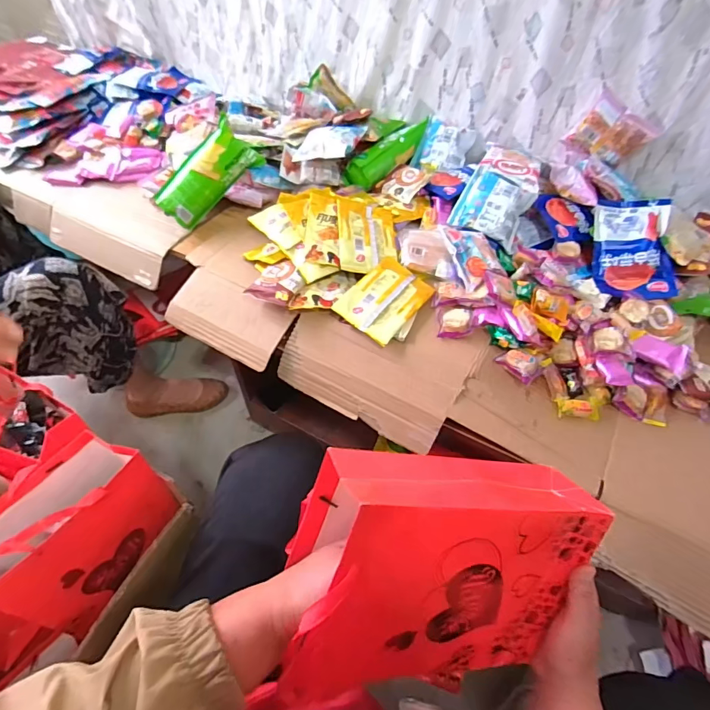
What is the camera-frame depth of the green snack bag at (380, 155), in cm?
87.9
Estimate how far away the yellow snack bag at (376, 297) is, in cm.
66.9
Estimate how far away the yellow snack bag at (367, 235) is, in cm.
72.7
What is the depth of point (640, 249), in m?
0.689
